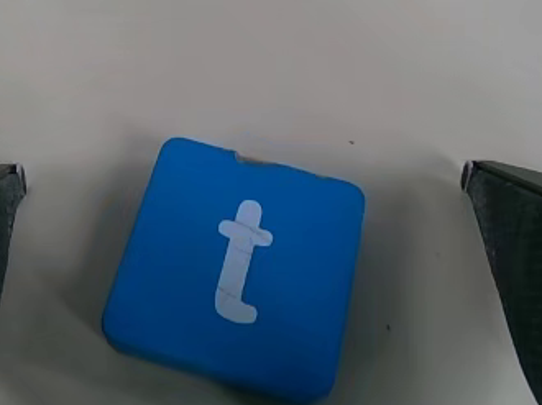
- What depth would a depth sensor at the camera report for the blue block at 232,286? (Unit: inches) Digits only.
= 3.4
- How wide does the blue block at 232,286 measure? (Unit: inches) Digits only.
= 1.2
